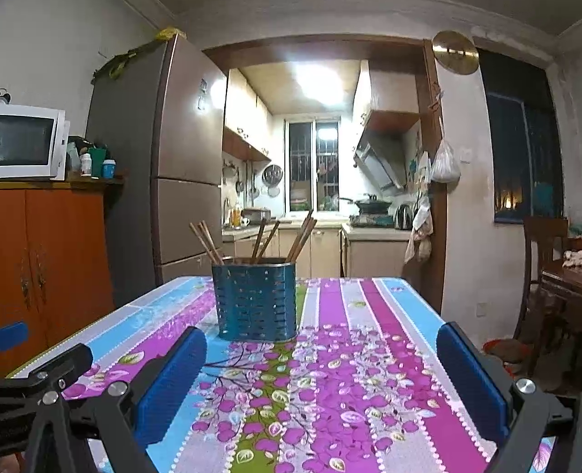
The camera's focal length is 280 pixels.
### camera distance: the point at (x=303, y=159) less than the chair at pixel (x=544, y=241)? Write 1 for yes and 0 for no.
0

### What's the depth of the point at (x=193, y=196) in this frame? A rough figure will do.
1.3 meters

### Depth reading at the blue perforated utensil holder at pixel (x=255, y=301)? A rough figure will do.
0.5 meters

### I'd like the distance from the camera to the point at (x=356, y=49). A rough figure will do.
1.6 meters

